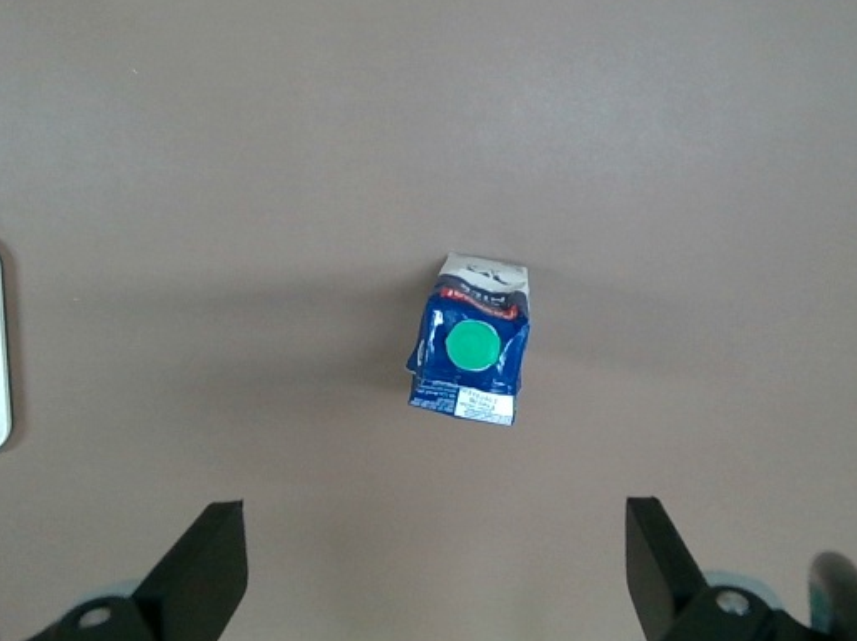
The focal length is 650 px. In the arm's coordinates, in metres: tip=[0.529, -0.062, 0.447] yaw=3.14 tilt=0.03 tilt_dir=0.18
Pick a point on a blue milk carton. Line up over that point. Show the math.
Blue milk carton: at (465, 363)
Spot straight below the gripper: (470, 319)
Offset right in the picture ≈ -0.003 m
Offset up in the picture ≈ -0.026 m
Picture right, in the arm's axes = (cos(yaw), sin(yaw)) = (cos(3.14), sin(3.14)) = (-1.000, 0.002)
Picture up, in the arm's axes = (-sin(yaw), cos(yaw)) = (-0.002, -1.000)
Move = offset right * picture right + offset up * picture up = -0.003 * (-1.000, 0.002) + (-0.026) * (-0.002, -1.000) = (0.003, 0.026) m
Target = tip + move = (0.529, -0.062) + (0.003, 0.026) = (0.532, -0.036) m
Length of the move = sqrt(0.003^2 + 0.026^2) = 0.026 m
Lined up before the move (within 0.02 m)? 0.026 >= 0.02, so no
